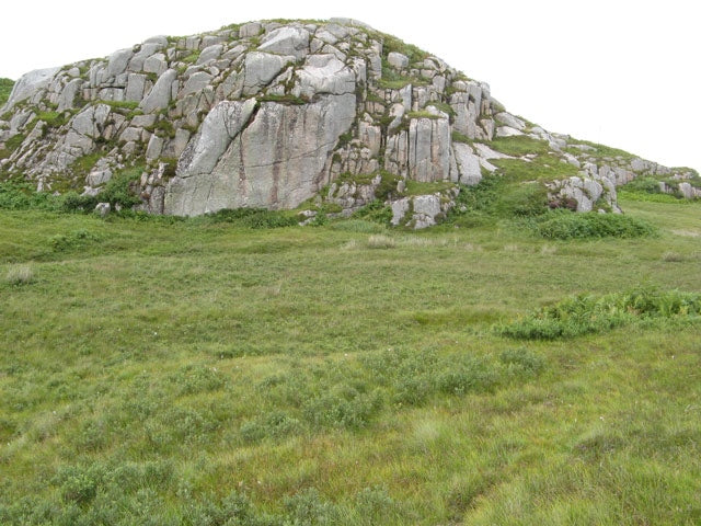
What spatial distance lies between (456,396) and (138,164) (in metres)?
42.6

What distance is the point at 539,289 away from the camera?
2184 centimetres

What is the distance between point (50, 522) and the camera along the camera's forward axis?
5824 millimetres

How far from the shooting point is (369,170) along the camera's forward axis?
42281 mm

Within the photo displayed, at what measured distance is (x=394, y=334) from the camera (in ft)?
52.0

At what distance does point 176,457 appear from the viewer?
25.8ft

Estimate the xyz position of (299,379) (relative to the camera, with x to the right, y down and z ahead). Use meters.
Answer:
(-1.27, 2.90, 10.93)

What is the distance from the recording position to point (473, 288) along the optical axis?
2206 cm

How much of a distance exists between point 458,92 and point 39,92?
50.8 m

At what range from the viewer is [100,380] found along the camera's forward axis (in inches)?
494

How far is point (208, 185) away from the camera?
3994 centimetres

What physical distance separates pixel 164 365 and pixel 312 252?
56.6 feet

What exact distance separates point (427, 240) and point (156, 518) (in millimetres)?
29823

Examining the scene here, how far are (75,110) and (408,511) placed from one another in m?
57.7

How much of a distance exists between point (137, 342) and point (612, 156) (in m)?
81.2

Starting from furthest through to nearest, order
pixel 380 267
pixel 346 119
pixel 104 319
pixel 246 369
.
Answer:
pixel 346 119 → pixel 380 267 → pixel 104 319 → pixel 246 369

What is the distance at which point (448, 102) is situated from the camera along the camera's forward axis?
52.3 meters

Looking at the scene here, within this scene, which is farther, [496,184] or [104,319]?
[496,184]

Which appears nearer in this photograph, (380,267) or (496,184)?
(380,267)

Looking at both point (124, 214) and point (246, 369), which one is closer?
point (246, 369)

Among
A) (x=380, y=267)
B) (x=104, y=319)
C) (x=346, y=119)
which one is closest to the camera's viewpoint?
(x=104, y=319)

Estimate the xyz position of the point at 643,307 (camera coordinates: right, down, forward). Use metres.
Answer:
(9.98, 1.51, 14.97)

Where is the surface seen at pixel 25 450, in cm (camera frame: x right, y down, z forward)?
(-647, 374, 876)
